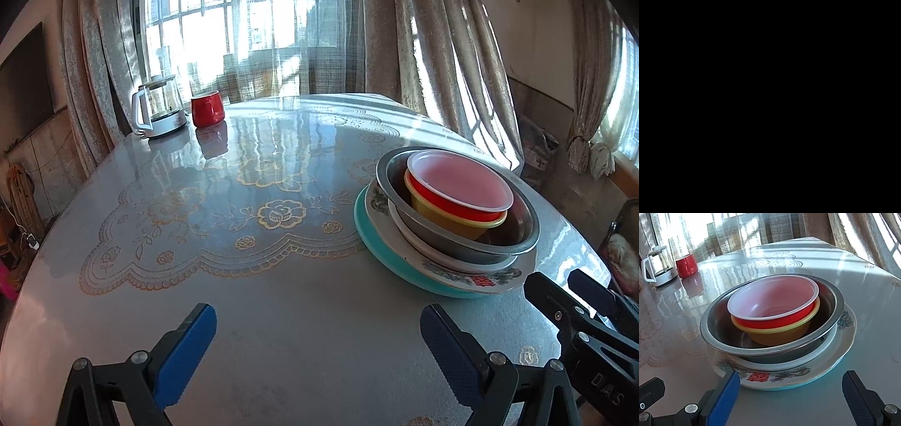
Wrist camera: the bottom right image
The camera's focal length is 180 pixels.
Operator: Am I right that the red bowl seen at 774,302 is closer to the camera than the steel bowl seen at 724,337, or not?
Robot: nope
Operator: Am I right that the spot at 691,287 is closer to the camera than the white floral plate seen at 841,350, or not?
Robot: nope
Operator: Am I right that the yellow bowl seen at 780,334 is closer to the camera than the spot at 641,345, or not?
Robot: yep
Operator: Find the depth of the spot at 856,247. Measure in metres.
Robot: From where the picture was taken, the spot at 856,247 is about 0.852 m away.
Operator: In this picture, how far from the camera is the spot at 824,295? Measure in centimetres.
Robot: The spot at 824,295 lies at roughly 21.8 cm from the camera.
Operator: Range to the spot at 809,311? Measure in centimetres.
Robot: The estimated depth of the spot at 809,311 from the camera is 18.8 cm.
